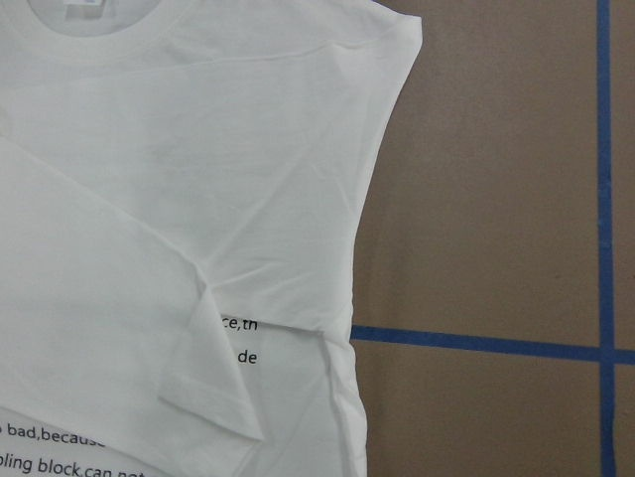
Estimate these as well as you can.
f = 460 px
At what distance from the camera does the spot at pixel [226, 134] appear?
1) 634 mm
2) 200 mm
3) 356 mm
3) 356 mm
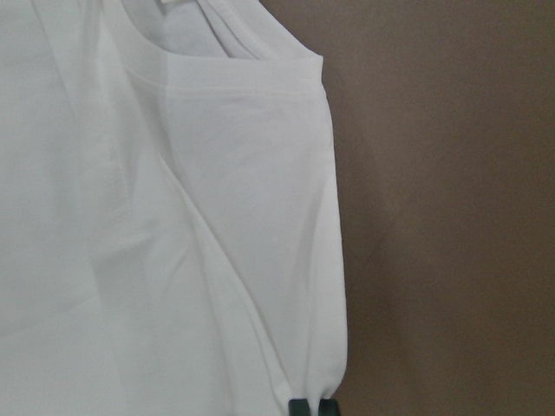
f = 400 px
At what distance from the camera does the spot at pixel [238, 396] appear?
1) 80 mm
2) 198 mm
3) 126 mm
2) 198 mm
